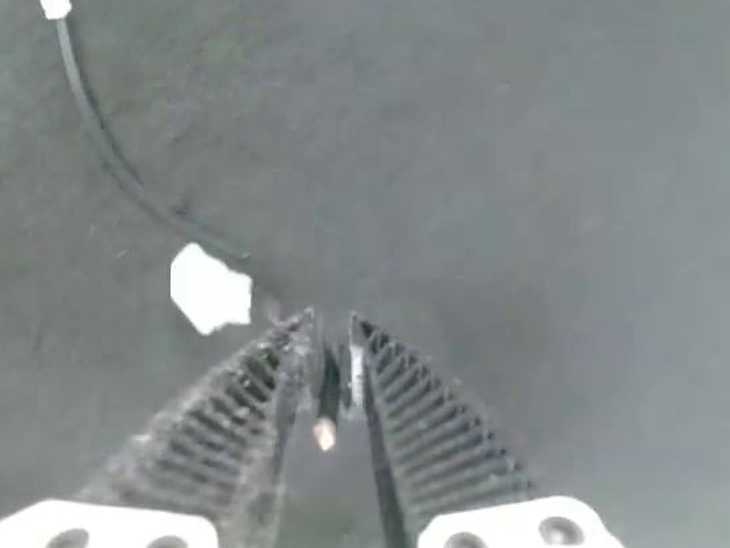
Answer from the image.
From the camera, how far is the white two-prong plug at (213,290)?
[A] 48.6 cm
[B] 83.0 cm
[C] 28.4 cm
[D] 141.9 cm
=> C
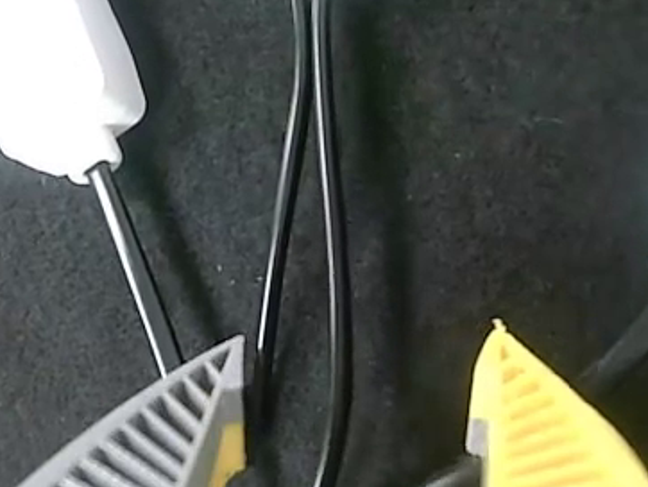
From the camera, how far is the spot at pixel (349,110)?
[A] 4.3 cm
[B] 8.2 cm
[C] 30.1 cm
[D] 15.7 cm
=> D
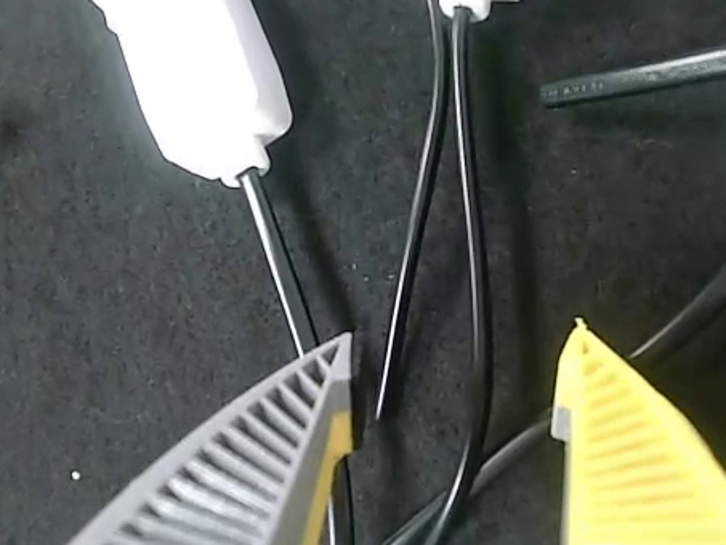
From the camera, how far is the spot at pixel (281,39)?
[A] 18.3 cm
[B] 34.2 cm
=> A
